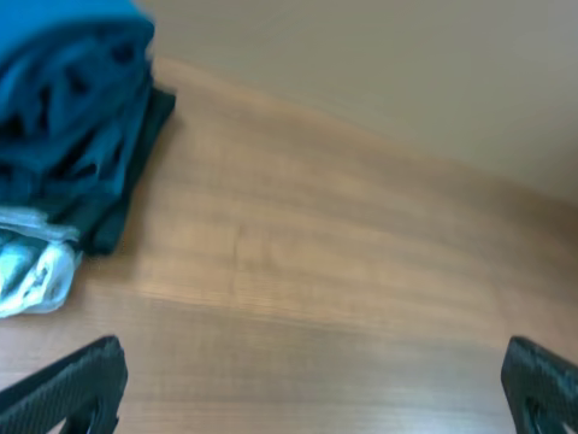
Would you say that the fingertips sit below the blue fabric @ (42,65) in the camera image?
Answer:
Yep.
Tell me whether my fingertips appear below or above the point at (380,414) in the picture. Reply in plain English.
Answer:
The fingertips appear above the point at (380,414) in the picture.
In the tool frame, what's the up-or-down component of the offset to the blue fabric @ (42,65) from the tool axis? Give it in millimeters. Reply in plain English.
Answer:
Nudge it 50 mm up.
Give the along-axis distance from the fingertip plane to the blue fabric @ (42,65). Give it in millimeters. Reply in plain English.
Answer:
205 mm along the approach axis.
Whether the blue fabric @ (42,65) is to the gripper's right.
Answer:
Nope
